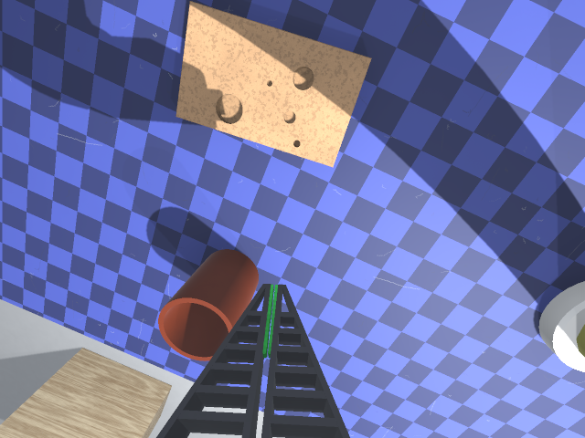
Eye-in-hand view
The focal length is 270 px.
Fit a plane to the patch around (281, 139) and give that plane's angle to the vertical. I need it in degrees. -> 90
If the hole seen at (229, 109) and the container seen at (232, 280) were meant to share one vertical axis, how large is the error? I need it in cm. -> 15.7
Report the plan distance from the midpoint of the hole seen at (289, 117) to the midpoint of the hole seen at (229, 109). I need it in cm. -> 4.7
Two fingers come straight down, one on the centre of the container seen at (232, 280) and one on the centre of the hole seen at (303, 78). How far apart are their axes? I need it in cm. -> 19.0
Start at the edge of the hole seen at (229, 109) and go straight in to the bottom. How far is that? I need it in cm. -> 0.8
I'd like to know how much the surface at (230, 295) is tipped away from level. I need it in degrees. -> 89
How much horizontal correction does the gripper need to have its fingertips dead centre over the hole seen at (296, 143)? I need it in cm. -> 5.2
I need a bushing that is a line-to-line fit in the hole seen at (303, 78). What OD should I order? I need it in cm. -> 1.5
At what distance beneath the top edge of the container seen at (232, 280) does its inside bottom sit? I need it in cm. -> 7.5
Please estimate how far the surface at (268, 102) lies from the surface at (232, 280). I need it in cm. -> 14.4
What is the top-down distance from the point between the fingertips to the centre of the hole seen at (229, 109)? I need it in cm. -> 9.5
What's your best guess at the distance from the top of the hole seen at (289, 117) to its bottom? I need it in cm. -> 0.4
